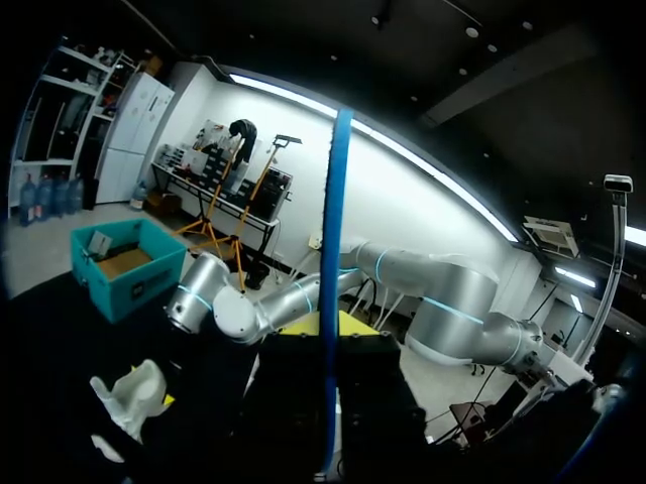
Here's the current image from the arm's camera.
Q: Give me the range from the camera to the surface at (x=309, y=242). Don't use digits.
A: two hundred ninety-six centimetres
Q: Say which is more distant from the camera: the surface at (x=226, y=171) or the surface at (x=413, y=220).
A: the surface at (x=413, y=220)
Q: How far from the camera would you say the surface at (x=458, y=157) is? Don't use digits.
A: two hundred eighty-five centimetres
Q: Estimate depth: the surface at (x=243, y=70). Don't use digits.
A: two hundred fifty-two centimetres
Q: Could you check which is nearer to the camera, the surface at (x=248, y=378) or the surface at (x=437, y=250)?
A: the surface at (x=248, y=378)
